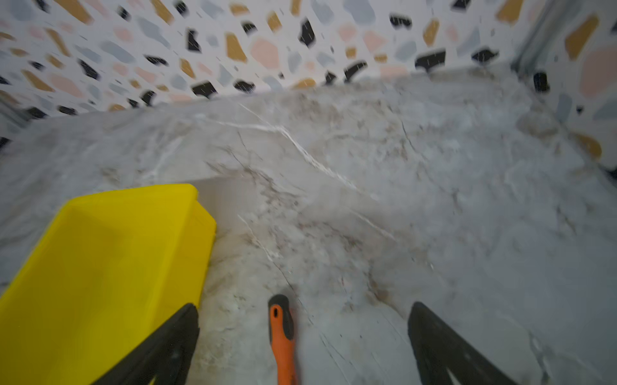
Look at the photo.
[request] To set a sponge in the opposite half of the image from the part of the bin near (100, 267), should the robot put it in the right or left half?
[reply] right
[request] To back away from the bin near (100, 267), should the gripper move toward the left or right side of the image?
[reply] right
